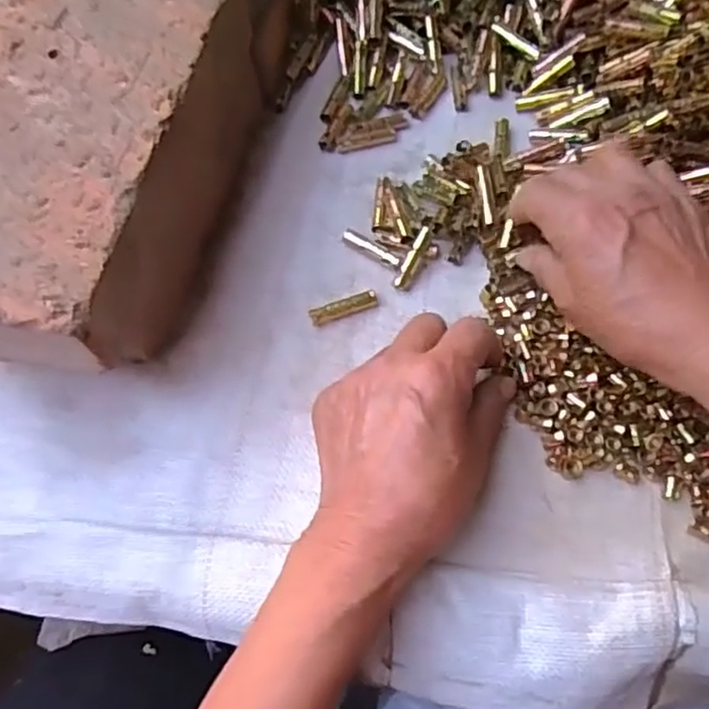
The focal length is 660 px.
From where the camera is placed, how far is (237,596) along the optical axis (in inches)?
12.50

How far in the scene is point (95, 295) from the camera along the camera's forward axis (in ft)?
0.926

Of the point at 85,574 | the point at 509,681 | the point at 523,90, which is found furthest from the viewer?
the point at 523,90

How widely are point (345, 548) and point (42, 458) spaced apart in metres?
0.166

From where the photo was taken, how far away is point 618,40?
421 mm

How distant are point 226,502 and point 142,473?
0.146 ft

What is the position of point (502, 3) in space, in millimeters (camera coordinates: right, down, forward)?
(106, -251, 465)

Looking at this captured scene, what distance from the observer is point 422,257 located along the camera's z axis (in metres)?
0.396

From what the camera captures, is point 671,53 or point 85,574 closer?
point 85,574

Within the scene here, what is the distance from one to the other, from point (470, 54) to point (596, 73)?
0.087 metres

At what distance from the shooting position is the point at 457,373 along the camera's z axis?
294mm

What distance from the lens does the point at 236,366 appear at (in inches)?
14.47

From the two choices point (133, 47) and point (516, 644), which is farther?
point (133, 47)

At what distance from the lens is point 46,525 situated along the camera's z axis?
1.085ft

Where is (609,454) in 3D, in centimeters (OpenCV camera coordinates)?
(12.8, 5.0, 32.7)

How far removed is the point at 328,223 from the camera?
1.374 feet

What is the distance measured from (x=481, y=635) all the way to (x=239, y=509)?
129mm

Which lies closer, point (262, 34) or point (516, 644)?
point (516, 644)

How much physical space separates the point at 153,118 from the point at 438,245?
17.1cm

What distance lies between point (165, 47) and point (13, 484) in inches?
9.09

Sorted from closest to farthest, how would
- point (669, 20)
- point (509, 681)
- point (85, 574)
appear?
point (509, 681) < point (85, 574) < point (669, 20)

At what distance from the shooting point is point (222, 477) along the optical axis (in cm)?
33.9

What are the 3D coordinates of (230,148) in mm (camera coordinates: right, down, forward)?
(-76, -127, 414)
